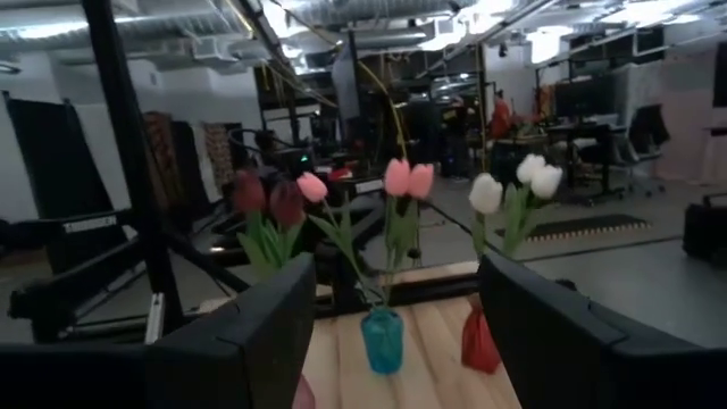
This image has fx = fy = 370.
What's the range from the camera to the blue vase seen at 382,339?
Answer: Close to 0.557 m.
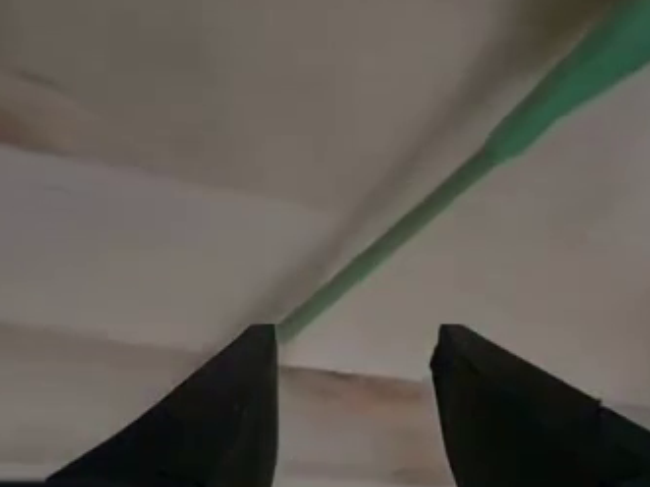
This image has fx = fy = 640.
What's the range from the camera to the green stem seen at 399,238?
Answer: Close to 0.141 m.
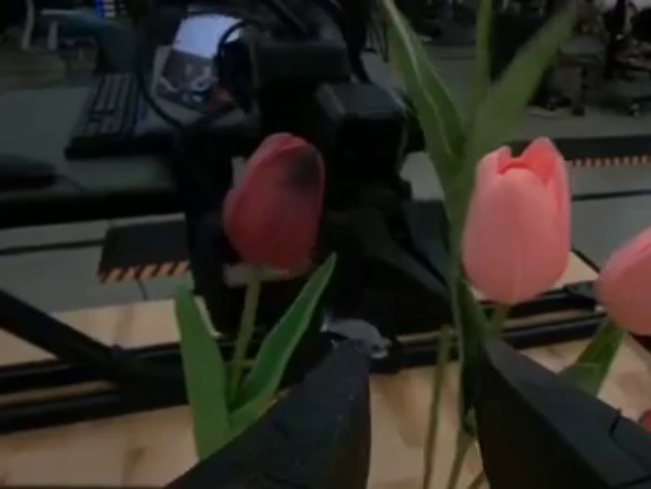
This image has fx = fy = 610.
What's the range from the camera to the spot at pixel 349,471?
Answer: Close to 0.073 m.
